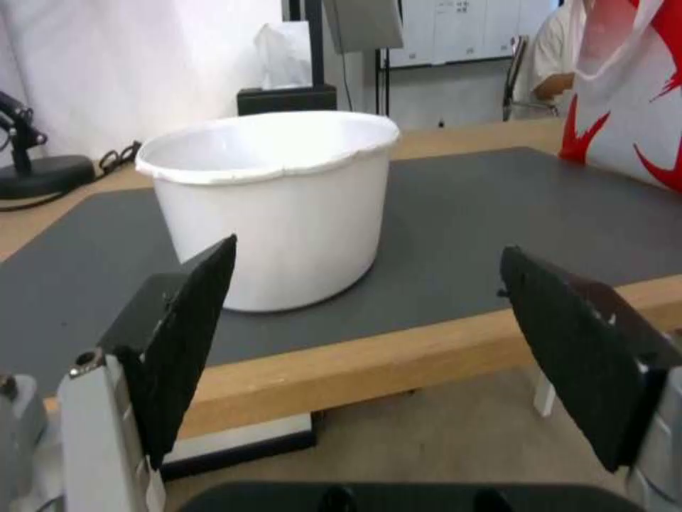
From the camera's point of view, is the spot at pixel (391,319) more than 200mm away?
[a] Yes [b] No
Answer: a
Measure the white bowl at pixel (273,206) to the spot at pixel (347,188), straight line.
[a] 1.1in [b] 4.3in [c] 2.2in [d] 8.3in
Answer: c
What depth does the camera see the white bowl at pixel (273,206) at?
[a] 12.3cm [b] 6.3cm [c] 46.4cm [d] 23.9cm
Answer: d
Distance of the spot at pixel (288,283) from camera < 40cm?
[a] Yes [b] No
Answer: a
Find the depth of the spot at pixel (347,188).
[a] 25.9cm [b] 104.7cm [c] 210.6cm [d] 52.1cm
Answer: a
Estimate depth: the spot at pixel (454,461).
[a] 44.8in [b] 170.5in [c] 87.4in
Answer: a
